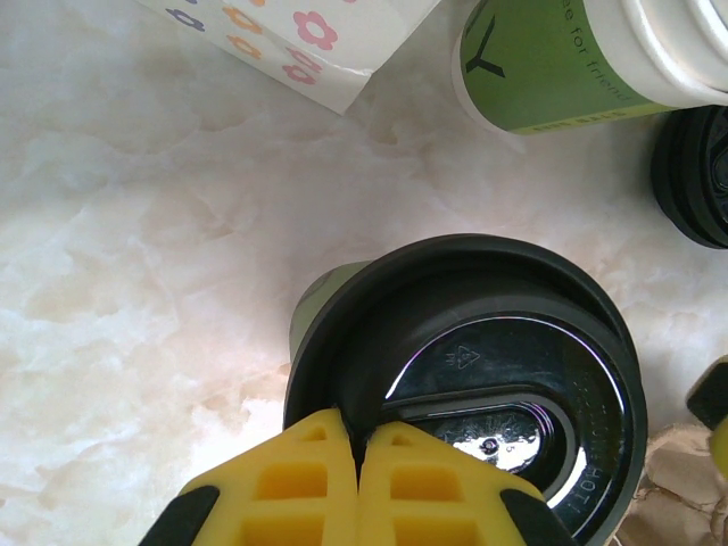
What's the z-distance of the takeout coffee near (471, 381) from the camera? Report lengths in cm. 9.2 cm
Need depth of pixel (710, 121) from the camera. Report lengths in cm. 21.3 cm
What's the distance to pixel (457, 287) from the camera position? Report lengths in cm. 8.9 cm
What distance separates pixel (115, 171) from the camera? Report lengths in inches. 7.1 in
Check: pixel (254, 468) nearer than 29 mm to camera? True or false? false
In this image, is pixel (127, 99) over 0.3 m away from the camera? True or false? false
